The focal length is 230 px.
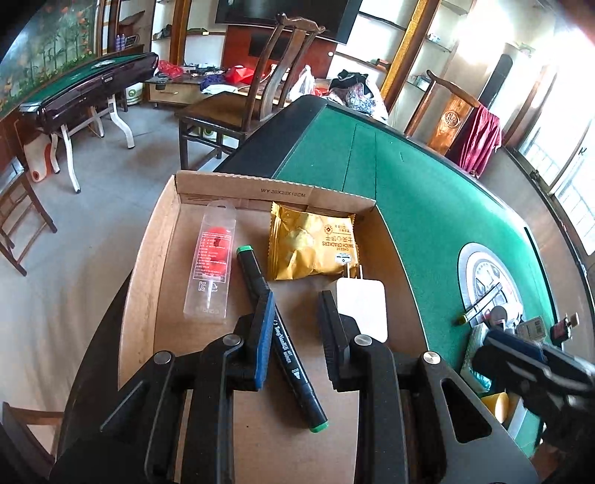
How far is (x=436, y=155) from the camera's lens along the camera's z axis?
19.75 inches

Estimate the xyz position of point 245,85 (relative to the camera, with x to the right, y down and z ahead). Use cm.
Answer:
(-41.3, -132.7, 156.0)

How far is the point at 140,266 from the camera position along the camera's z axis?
12.5 centimetres

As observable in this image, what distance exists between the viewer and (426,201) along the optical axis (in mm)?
343

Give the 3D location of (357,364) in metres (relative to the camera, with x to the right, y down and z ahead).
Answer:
(0.022, 0.042, 0.071)

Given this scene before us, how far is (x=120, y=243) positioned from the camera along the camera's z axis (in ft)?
3.019

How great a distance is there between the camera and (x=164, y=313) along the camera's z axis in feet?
0.468

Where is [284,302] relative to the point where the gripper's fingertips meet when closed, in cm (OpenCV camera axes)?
(-0.8, 1.0, 4.3)

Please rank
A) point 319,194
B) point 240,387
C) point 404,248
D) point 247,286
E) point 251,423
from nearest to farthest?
point 240,387 < point 251,423 < point 247,286 < point 319,194 < point 404,248

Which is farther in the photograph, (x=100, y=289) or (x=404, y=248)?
(x=100, y=289)

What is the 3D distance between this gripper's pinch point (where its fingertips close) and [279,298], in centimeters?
4.6

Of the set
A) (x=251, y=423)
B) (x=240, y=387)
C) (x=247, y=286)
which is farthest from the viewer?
(x=247, y=286)

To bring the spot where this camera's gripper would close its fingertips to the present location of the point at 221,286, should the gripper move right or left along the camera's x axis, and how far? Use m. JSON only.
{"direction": "left", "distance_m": 0.052}

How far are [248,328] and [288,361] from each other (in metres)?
0.069

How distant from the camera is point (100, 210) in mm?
980

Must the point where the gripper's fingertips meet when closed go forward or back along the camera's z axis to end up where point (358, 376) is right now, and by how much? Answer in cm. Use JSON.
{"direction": "back", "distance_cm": 6.5}

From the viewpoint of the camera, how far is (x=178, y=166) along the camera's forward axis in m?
1.313

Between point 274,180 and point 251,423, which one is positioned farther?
point 274,180

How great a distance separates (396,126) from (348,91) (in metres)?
0.640

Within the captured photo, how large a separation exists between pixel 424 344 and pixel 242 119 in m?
1.029

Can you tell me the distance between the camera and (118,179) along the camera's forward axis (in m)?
1.138

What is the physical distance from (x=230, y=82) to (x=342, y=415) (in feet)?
7.190

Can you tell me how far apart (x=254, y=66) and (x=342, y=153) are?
6.954 feet

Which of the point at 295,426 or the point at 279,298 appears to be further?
the point at 279,298

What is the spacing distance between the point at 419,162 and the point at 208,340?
0.521m

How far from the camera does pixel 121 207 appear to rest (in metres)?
1.032

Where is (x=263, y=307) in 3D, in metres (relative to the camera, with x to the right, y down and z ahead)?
(-0.014, 0.029, 0.100)
